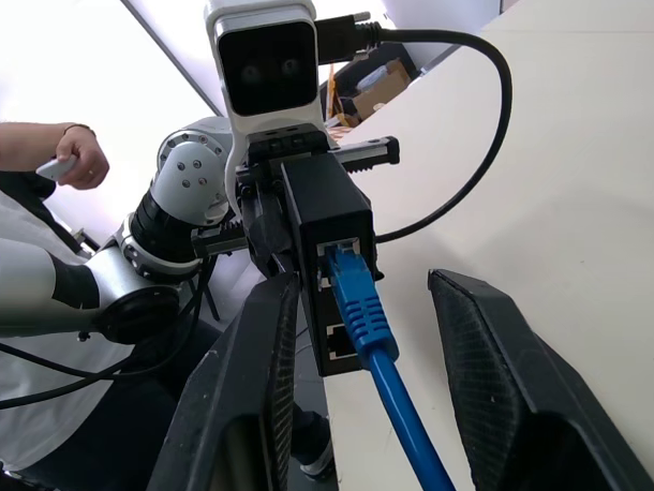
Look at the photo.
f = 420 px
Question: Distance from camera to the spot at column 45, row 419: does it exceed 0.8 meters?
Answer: no

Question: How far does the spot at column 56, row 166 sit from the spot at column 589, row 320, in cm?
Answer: Estimated: 75.5 centimeters.

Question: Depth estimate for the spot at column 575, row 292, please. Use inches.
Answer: 8.9 inches from the camera.

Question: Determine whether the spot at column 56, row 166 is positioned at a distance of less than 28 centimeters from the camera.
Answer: no

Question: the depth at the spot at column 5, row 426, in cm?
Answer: Depth: 49.4 centimeters.

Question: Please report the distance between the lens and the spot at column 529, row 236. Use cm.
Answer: Somewhere near 27.6 centimeters.

